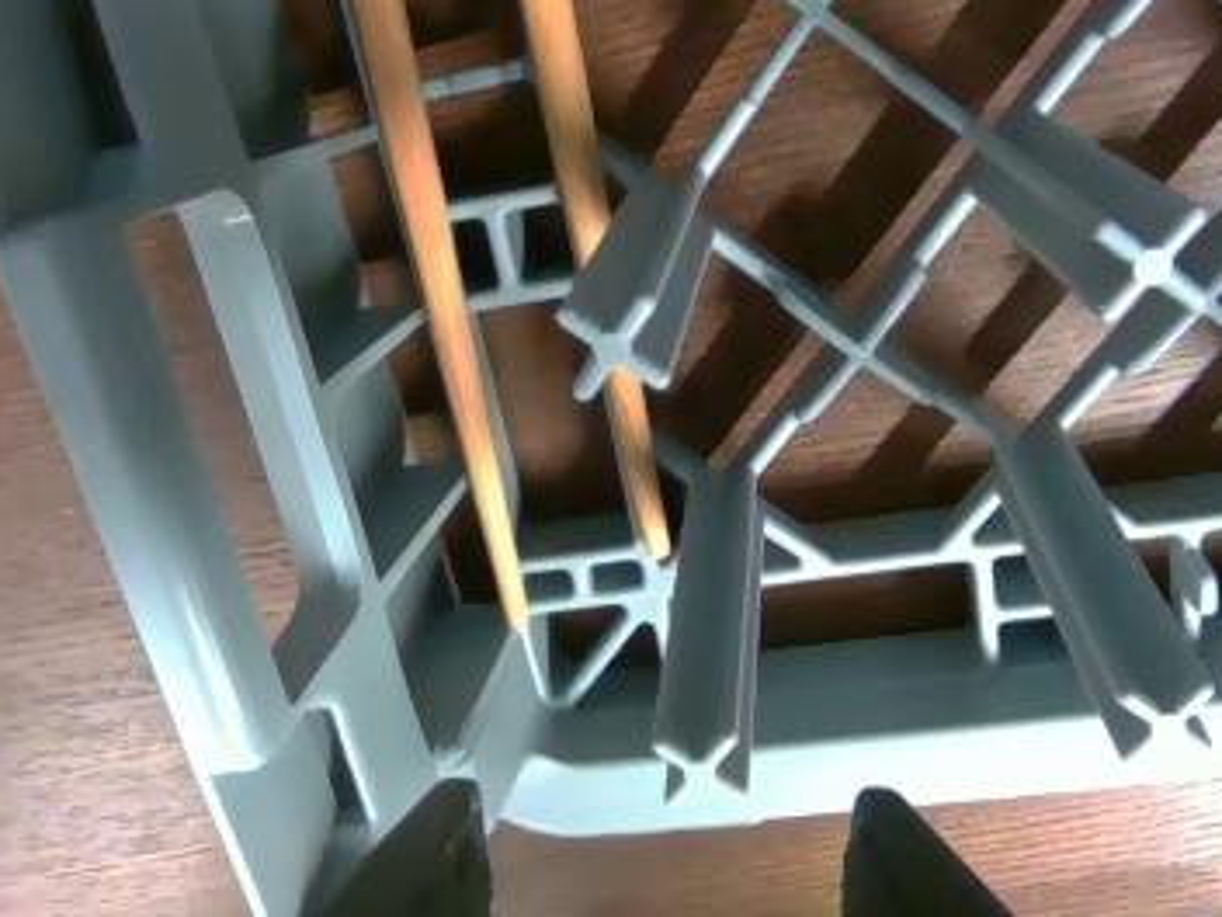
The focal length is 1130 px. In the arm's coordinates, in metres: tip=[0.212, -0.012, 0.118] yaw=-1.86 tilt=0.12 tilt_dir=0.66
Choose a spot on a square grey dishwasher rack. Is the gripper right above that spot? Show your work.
Square grey dishwasher rack: pixel (1116, 679)
Where the gripper would land: (717, 377)
Error right in the picture ~ 0.051 m
Error up in the picture ~ -0.006 m
Picture right, in the arm's axes = (cos(yaw), sin(yaw)) = (cos(-1.86), sin(-1.86)) = (-0.285, -0.958)
Picture up, in the arm's axes = (-sin(yaw), cos(yaw)) = (0.958, -0.285)
Move = error right * picture right + error up * picture up = 0.051 * (-0.285, -0.958) + (-0.006) * (0.958, -0.285) = (-0.020, -0.047) m
Target = tip + move = (0.212, -0.012) + (-0.020, -0.047) = (0.192, -0.059) m
Length of the move = sqrt((-0.020)**2 + (-0.047)**2) = 0.051 m
Lined up (within 0.02 m)? 0.051 >= 0.02, so no
